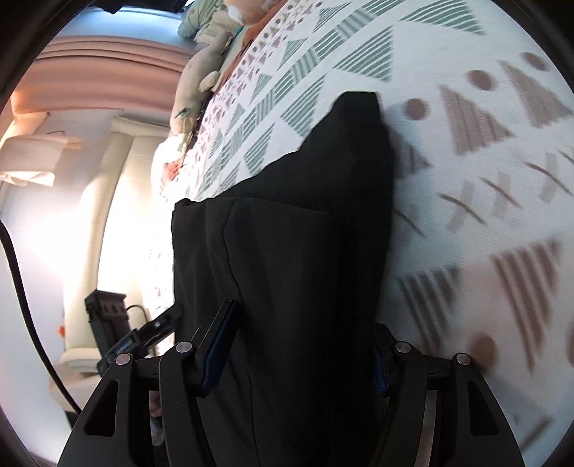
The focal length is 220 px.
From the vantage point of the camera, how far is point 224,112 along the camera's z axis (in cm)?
38.7

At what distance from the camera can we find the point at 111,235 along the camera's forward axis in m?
1.026

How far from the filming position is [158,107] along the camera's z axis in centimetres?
116.2

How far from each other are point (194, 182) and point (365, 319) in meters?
0.514

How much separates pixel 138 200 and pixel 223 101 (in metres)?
1.090

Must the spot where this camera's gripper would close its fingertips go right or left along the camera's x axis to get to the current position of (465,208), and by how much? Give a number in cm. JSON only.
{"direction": "right", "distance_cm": 5.7}

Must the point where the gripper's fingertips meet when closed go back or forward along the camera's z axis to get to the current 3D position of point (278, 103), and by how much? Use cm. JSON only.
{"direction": "forward", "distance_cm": 6.1}

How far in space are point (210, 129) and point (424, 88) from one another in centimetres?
52.0

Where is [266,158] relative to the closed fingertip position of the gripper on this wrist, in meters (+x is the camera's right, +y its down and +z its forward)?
(-0.023, -0.122, 0.067)

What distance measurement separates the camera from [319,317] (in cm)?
8.6

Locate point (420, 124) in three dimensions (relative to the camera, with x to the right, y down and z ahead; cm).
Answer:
(5.4, -5.3, 7.1)

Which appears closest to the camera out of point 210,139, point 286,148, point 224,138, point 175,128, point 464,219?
point 464,219

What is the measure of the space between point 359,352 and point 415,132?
0.095 metres

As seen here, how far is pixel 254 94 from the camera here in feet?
0.849

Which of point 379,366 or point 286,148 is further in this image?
point 286,148

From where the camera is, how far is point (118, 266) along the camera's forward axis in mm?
1002

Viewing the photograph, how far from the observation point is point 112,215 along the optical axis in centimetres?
105.3

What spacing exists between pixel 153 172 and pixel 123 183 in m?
0.237

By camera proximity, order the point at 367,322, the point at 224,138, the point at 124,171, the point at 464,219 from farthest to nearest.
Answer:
the point at 124,171
the point at 224,138
the point at 367,322
the point at 464,219

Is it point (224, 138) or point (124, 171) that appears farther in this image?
point (124, 171)

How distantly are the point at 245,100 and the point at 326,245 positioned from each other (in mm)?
315

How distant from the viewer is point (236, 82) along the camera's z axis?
363 millimetres

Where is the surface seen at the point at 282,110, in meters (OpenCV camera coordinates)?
(-0.007, -0.133, 0.182)

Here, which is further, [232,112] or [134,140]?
[134,140]

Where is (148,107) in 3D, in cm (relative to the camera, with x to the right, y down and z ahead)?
(-102.3, -103.5, 112.4)

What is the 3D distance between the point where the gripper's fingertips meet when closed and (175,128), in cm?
120.2

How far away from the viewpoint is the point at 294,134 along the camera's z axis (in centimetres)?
16.2
